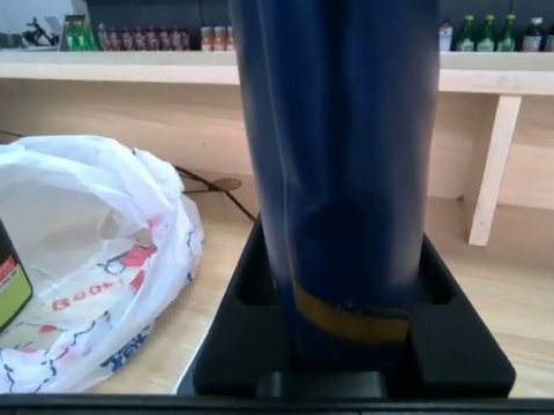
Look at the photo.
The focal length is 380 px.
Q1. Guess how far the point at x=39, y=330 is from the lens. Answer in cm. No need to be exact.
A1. Around 32 centimetres.

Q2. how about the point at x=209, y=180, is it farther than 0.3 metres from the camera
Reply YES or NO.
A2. YES

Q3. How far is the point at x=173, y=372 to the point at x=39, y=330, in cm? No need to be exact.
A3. approx 13 centimetres

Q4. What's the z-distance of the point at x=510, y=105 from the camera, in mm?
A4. I'd say 306 millimetres.

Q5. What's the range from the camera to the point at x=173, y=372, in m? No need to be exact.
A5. It's roughly 0.28 metres from the lens.

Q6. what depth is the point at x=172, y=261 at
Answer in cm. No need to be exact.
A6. I'd say 32 centimetres.

